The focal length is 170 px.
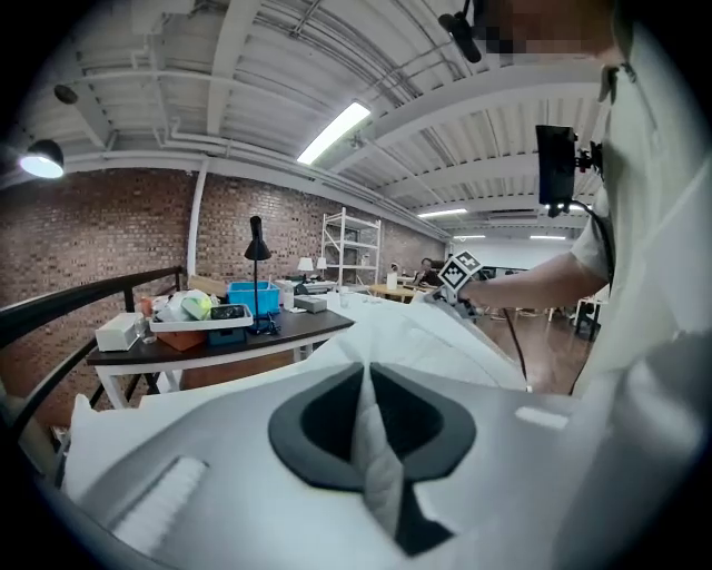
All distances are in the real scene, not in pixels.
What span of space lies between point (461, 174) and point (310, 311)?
332.0cm

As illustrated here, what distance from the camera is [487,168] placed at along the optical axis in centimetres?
211.5

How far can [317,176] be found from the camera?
2.57 metres

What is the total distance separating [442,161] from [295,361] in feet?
12.13

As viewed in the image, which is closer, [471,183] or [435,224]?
[471,183]

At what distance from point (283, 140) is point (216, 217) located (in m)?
1.53

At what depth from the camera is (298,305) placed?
106.6 centimetres

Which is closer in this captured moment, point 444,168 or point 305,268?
point 305,268

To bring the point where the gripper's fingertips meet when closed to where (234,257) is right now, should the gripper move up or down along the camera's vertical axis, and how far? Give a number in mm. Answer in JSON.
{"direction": "up", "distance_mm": 395}

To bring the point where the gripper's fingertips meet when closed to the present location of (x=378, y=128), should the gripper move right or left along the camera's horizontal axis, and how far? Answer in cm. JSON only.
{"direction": "right", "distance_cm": 22.0}

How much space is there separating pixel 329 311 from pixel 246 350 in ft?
1.90

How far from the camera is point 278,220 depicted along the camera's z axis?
8.464ft

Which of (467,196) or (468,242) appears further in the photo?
(468,242)

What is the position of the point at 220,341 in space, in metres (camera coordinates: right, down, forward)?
(-0.519, 0.226, 0.500)

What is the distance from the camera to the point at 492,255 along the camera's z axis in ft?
16.76

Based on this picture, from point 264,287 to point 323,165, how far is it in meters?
2.56

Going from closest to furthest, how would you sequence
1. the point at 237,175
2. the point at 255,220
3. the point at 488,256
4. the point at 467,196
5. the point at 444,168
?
the point at 255,220 → the point at 237,175 → the point at 444,168 → the point at 467,196 → the point at 488,256

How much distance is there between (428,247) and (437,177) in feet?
11.65

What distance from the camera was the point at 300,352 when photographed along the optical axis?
4.932ft

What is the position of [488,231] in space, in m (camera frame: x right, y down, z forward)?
(4.497, -1.738, 4.957)

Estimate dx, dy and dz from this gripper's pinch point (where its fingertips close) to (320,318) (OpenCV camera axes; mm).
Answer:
(-230, 162, 804)

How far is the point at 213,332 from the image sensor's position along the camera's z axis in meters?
0.48

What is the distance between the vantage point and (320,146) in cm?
156.5

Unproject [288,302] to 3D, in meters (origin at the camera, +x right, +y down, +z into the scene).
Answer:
(-0.463, 0.140, 1.030)

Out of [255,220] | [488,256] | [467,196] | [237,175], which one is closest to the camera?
[255,220]

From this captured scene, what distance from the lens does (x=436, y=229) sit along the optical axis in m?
5.41

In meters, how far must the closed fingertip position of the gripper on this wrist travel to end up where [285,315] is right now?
0.93
